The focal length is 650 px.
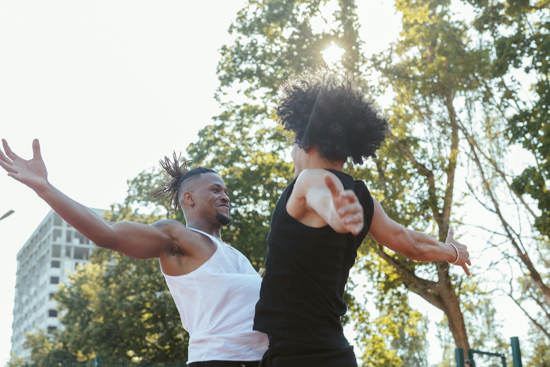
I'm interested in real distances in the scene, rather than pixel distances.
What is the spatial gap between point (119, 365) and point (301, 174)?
328 inches

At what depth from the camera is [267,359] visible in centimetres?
208

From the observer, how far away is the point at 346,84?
240cm

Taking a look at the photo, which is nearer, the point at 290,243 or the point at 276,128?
the point at 290,243

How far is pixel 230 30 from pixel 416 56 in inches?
247

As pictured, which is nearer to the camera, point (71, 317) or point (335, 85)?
point (335, 85)

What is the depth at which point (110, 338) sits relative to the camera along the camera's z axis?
26.1 m

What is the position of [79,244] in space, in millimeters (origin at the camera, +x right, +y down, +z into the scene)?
(-23009, 7161, 76135)

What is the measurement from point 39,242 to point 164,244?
3253 inches

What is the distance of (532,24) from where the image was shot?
14.7m

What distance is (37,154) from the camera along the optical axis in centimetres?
248

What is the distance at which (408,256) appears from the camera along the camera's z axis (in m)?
2.60

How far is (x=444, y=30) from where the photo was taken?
52.2 ft

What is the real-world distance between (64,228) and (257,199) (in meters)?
61.3

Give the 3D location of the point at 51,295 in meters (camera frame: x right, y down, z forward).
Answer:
(-17.08, 8.53, 49.18)

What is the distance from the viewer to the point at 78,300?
95.8 ft

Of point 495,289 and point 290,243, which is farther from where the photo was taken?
point 495,289

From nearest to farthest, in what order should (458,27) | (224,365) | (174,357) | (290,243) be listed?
(290,243) → (224,365) → (458,27) → (174,357)

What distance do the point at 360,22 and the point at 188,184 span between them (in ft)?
55.1

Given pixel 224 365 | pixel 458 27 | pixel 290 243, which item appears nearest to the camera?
pixel 290 243

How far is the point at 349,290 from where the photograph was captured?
60.9ft

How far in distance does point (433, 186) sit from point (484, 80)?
3034 mm

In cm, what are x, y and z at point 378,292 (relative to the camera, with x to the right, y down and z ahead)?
(308, 322, 1900)
